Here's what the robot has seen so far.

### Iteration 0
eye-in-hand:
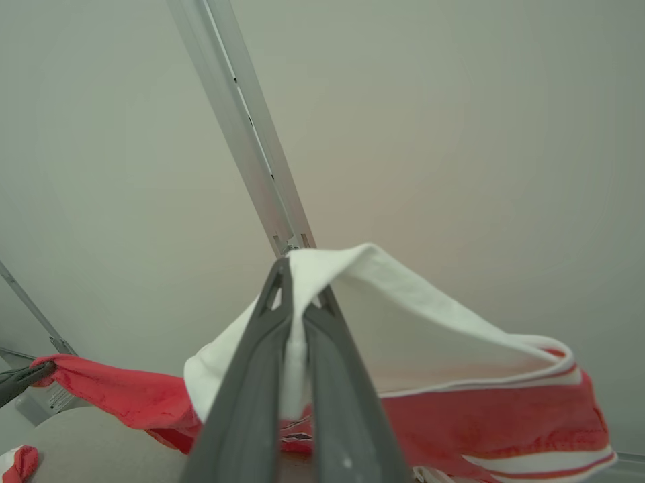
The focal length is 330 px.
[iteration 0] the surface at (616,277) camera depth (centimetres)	37.6
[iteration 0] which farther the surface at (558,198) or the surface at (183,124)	surface at (183,124)

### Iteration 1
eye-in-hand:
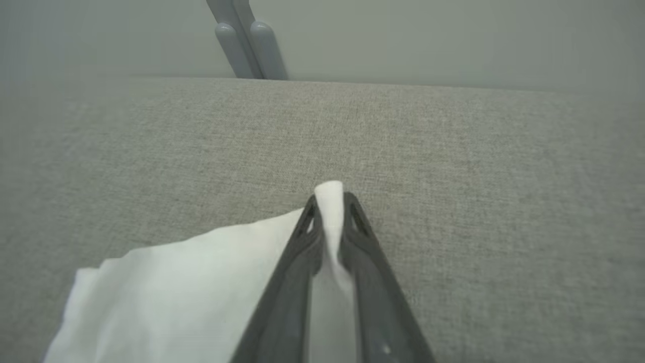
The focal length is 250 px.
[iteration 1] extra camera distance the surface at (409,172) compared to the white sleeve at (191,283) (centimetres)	2.8
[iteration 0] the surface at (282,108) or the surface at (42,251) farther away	surface at (42,251)

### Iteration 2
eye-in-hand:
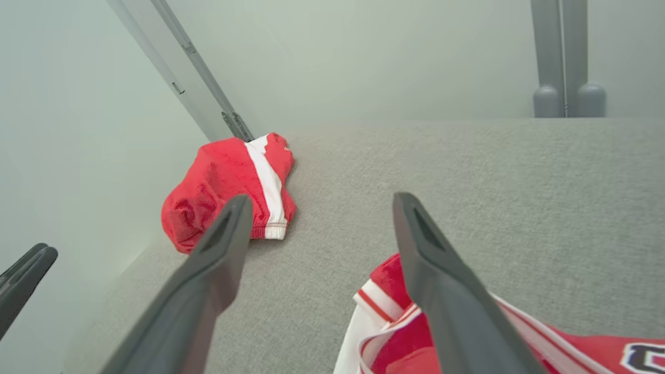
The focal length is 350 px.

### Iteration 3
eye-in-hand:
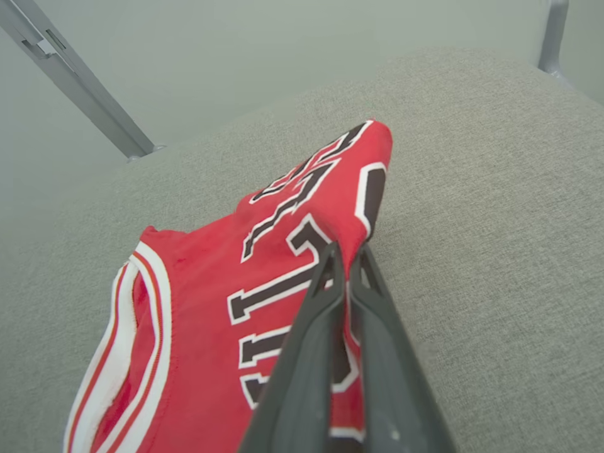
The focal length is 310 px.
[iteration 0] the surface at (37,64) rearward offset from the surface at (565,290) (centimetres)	7.8
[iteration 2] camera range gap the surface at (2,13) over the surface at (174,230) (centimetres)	29.4
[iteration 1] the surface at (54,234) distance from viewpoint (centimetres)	12.6
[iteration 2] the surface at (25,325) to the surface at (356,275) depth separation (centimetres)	44.9
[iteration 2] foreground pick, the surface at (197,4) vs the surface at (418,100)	surface at (418,100)
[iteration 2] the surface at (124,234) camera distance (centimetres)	89.7
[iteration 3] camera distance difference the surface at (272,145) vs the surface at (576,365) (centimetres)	19.4
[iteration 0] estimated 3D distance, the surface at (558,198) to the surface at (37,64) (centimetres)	75.3
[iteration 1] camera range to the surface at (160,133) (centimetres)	16.1
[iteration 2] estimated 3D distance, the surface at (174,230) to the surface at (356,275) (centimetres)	19.6
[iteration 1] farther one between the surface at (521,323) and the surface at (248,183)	surface at (248,183)
